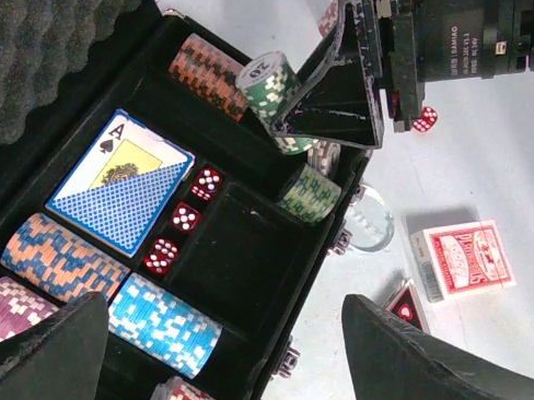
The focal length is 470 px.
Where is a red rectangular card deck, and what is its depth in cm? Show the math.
Position in the image: (462, 259)
Opposite edges: (456, 225), (469, 294)
Size in pixels = √((469 − 456)² + (294 − 225)²) = 70 px
Actual size ≈ 6.3 cm
Distance = focal length × actual size ÷ size in pixels = 470 × 6.3 ÷ 70 = 42.3 cm
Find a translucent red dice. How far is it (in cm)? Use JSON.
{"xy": [185, 219], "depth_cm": 33.0}
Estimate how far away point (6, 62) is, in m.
0.26
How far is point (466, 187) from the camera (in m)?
0.47
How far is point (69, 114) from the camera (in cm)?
31.3
